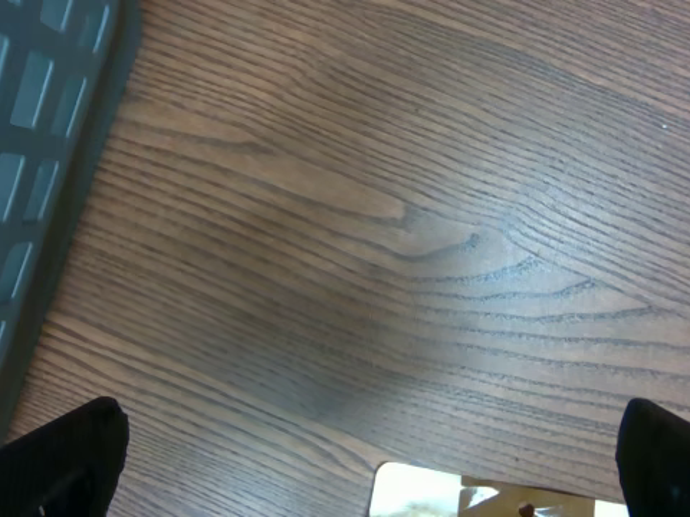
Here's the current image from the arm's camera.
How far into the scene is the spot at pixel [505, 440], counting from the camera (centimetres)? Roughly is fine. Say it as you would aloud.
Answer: twenty-four centimetres
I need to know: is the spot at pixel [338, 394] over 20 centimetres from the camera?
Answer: yep
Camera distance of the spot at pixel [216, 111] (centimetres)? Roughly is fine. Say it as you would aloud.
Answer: twenty-four centimetres
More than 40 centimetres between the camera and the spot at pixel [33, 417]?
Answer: nope
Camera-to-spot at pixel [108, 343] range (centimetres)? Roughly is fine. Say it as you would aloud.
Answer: twenty-five centimetres
